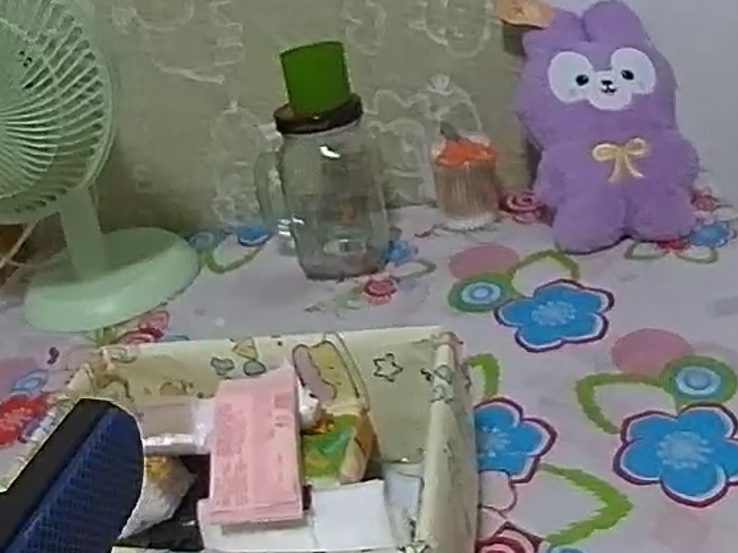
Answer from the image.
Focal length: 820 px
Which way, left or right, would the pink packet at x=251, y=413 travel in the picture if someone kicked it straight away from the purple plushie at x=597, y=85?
Left
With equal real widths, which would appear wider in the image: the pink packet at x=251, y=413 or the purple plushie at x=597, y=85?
The pink packet
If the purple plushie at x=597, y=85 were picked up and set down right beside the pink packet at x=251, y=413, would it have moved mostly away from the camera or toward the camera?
Toward the camera
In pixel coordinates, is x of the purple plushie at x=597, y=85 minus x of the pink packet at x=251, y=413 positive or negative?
Positive
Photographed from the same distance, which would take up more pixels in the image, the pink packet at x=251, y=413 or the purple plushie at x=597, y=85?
The purple plushie
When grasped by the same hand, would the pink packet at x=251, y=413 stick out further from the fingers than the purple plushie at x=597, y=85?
No
